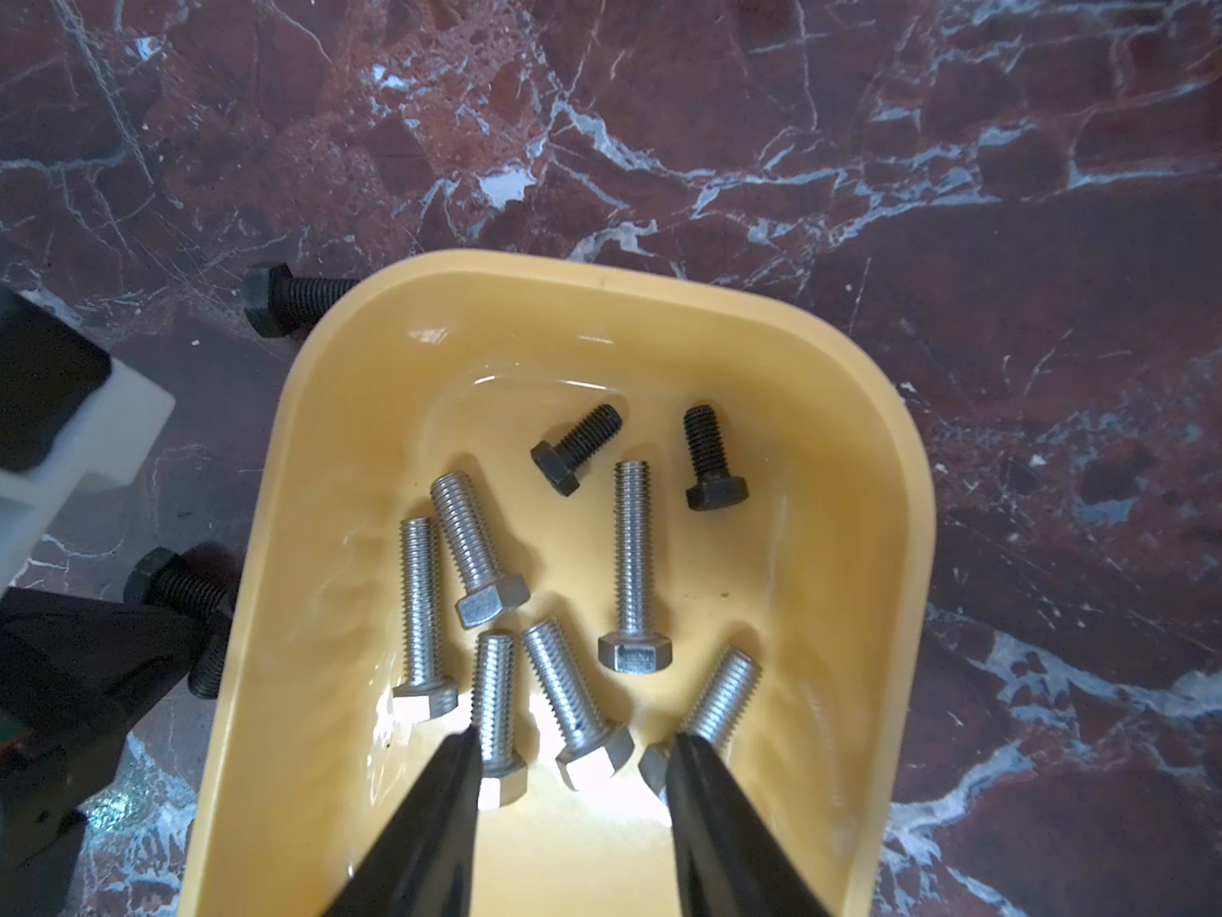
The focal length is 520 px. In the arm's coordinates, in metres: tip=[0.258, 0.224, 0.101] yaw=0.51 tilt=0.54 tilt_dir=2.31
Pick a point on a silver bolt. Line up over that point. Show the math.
Silver bolt: pixel (636, 651)
Where the gripper would land: (605, 636)
Offset right in the image ≈ 0.011 m
Offset up in the image ≈ -0.003 m
Image right, in the arm's axes = (cos(yaw), sin(yaw)) = (cos(0.51), sin(0.51)) = (0.873, 0.488)
Image up, in the arm's axes = (-sin(yaw), cos(yaw)) = (-0.488, 0.873)
Move = offset right × image right + offset up × image up = 0.011 × (0.873, 0.488) + (-0.003) × (-0.488, 0.873) = (0.011, 0.003) m
Goal = tip + move = (0.258, 0.224) + (0.011, 0.003) = (0.269, 0.227) m
Length of the move = √(0.011² + 0.003²) = 0.011 m
Lined up before moving (within 0.02 m)? 0.011 < 0.02, so yes
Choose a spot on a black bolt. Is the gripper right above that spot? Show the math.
Black bolt: pixel (560, 460)
Where the gripper would land: (605, 636)
Offset right in the image ≈ -0.015 m
Offset up in the image ≈ 0.055 m
Image right, in the arm's axes = (cos(yaw), sin(yaw)) = (cos(0.51), sin(0.51)) = (0.873, 0.488)
Image up, in the arm's axes = (-sin(yaw), cos(yaw)) = (-0.488, 0.873)
Move = offset right × image right + offset up × image up = -0.015 × (0.873, 0.488) + 0.055 × (-0.488, 0.873) = (-0.040, 0.041) m
Goal = tip + move = (0.258, 0.224) + (-0.040, 0.041) = (0.218, 0.265) m
Length of the move = √((-0.040)² + 0.041²) = 0.057 m
Lined up (within 0.02 m)? 0.057 ≥ 0.02, so no
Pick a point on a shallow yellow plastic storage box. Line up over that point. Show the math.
Shallow yellow plastic storage box: pixel (468, 351)
Where the gripper would land: (605, 636)
Offset right in the image ≈ -0.047 m
Offset up in the image ≈ 0.090 m
Image right, in the arm's axes = (cos(yaw), sin(yaw)) = (cos(0.51), sin(0.51)) = (0.873, 0.488)
Image up, in the arm's axes = (-sin(yaw), cos(yaw)) = (-0.488, 0.873)
Move = offset right × image right + offset up × image up = -0.047 × (0.873, 0.488) + 0.090 × (-0.488, 0.873) = (-0.085, 0.056) m
Goal = tip + move = (0.258, 0.224) + (-0.085, 0.056) = (0.173, 0.280) m
Length of the move = √((-0.085)² + 0.056²) = 0.102 m
Lined up before moving (within 0.02 m)? 0.102 ≥ 0.02, so no
